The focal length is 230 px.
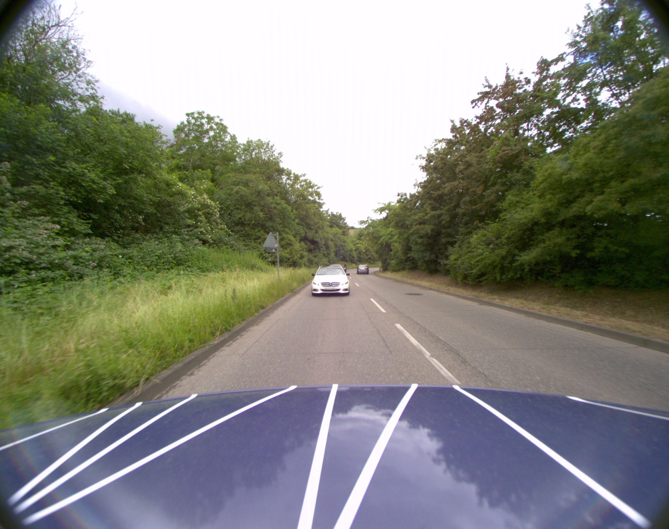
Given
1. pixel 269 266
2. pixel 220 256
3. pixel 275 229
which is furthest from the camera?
pixel 275 229

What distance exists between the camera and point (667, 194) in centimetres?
405

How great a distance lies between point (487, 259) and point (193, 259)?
16260 mm

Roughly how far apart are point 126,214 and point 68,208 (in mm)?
3447

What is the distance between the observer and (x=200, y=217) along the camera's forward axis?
20221 millimetres

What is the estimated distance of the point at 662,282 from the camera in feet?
17.0

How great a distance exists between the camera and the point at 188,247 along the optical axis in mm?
16374

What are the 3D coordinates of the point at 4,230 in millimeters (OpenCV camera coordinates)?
(-10108, -1123, 7172)

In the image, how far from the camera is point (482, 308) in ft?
26.5

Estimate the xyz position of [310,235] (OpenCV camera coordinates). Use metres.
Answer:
(-3.84, -4.77, 35.28)

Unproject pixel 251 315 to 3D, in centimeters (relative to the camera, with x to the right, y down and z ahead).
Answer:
(-239, 135, 660)

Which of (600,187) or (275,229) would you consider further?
(275,229)

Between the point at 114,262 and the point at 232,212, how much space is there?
14.0 meters

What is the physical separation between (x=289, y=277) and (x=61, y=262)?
27.0 ft

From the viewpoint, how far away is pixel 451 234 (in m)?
14.9

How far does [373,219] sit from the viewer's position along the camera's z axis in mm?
35553

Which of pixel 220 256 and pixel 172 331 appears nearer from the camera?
pixel 172 331

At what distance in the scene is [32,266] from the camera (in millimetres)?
6679

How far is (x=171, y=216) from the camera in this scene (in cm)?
1919

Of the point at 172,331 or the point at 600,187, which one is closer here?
the point at 172,331

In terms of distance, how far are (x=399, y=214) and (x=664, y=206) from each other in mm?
17012

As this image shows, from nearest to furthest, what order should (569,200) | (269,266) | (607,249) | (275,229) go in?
1. (607,249)
2. (569,200)
3. (269,266)
4. (275,229)

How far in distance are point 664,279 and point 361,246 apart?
6974 cm
